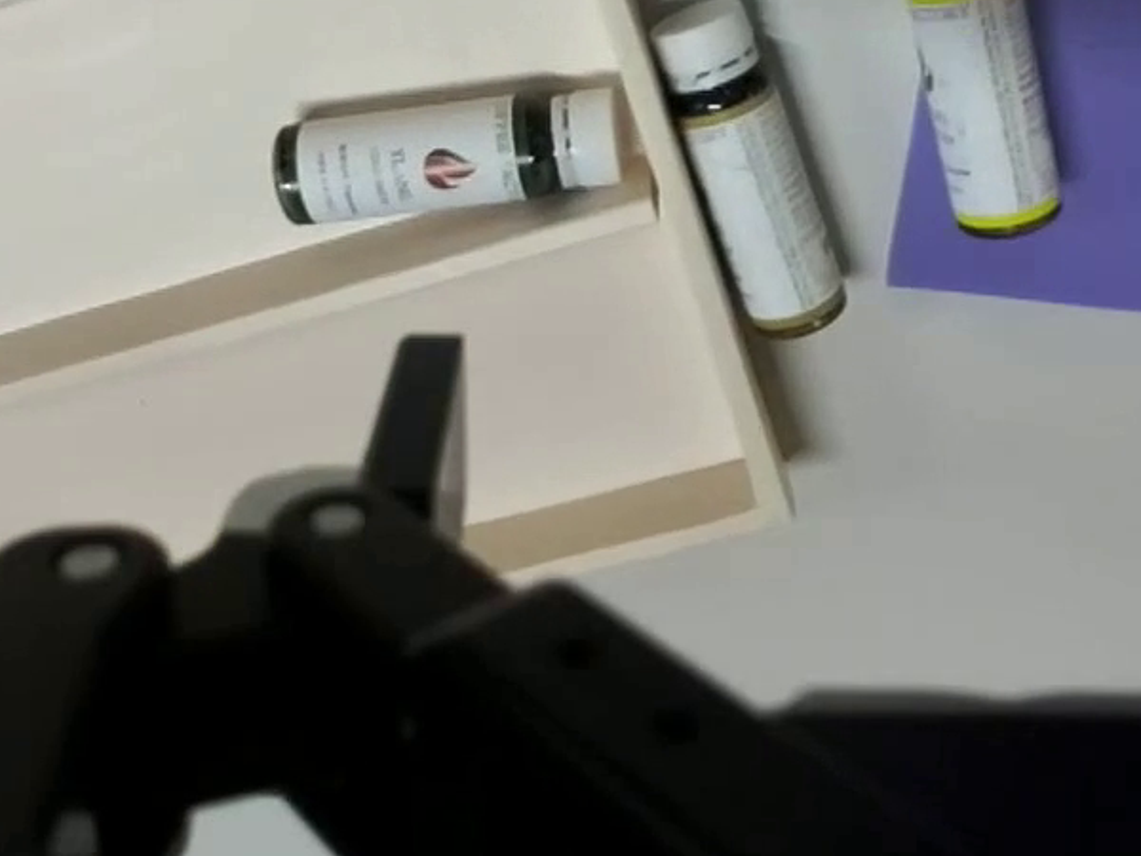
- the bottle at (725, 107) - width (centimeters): 2.4
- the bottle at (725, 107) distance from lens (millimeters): 306
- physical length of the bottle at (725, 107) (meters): 0.081
